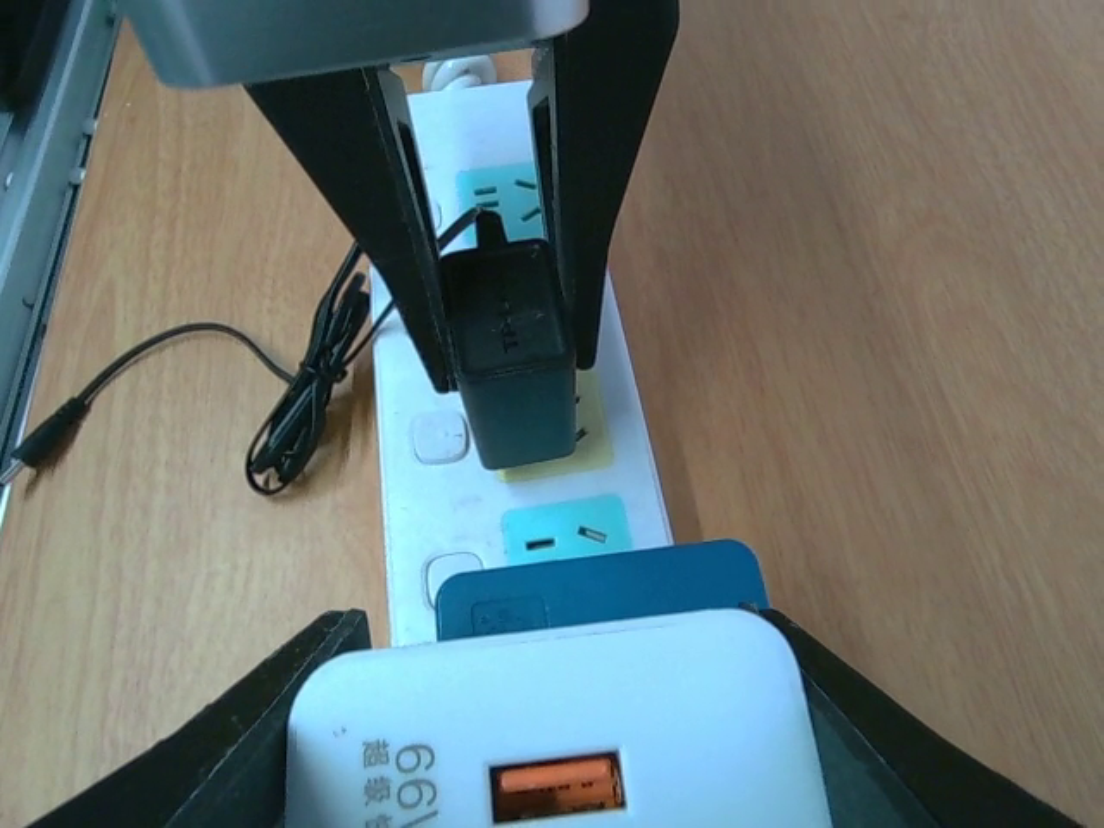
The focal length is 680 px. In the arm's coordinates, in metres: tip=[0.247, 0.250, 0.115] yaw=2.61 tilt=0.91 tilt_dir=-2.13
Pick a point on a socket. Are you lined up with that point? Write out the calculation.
Socket: at (583, 526)
Going straight down, the gripper lands at: (551, 649)
Gap right in the picture ≈ 0.011 m
Gap up in the picture ≈ 0.041 m
Picture right, in the arm's axes = (cos(yaw), sin(yaw)) = (cos(2.61), sin(2.61)) = (-0.862, 0.507)
Picture up, in the arm's axes = (-sin(yaw), cos(yaw)) = (-0.507, -0.862)
Move = gap right × picture right + gap up × picture up = 0.011 × (-0.862, 0.507) + 0.041 × (-0.507, -0.862) = (-0.030, -0.030) m
Goal = tip + move = (0.247, 0.250) + (-0.030, -0.030) = (0.217, 0.220) m
Length of the move = √((-0.030)² + (-0.030)²) = 0.042 m
Lined up (within 0.02 m)? 0.042 ≥ 0.02, so no
